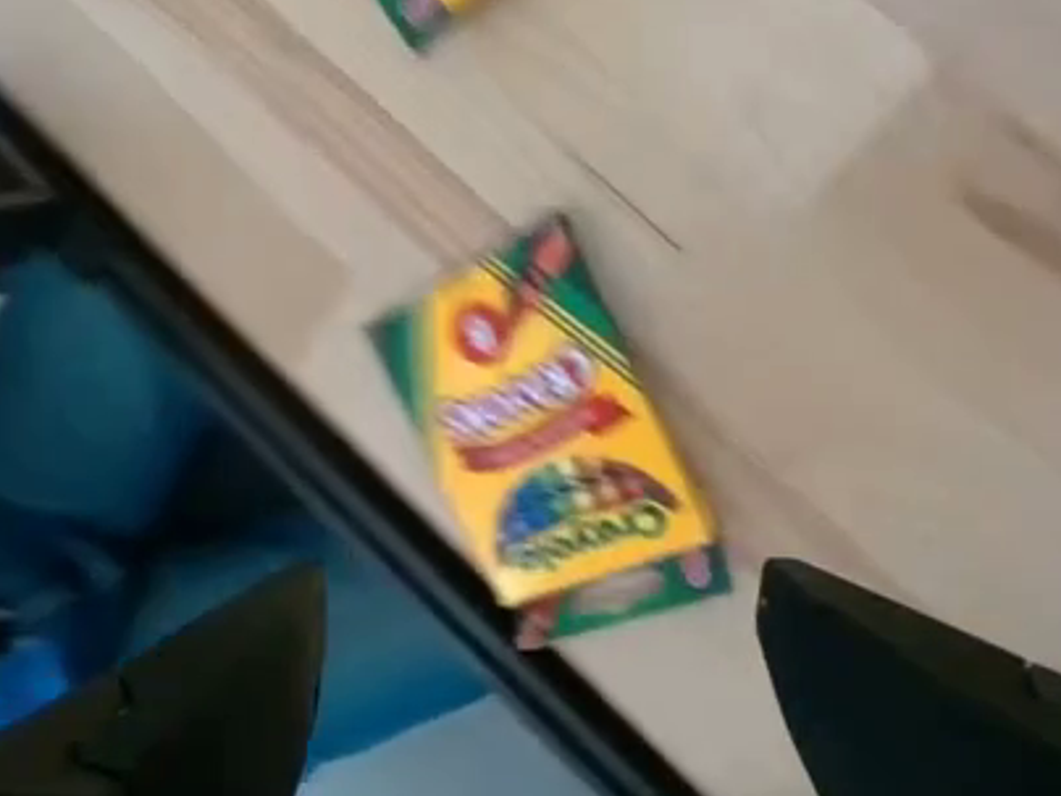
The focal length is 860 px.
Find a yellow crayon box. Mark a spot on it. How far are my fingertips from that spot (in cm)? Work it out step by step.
Where the fingertips would meet: pixel (555, 599), depth ≈ 10.9 cm
Yellow crayon box: pixel (576, 500), depth ≈ 24.9 cm
Ahead = object depth - fingertip depth = 24.9 - 10.9 = 14.0 cm
Right of the fingertips ≈ 2.0 cm
Down from the fingertips ≈ -0.5 cm
Straight-line distance = sqrt(ahead^2 + right^2 + down^2) = sqrt(14.0^2 + 2.0^2 + (-0.5)^2) = 14.2 cm
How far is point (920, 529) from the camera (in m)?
0.216
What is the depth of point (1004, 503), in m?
0.206
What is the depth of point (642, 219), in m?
0.224
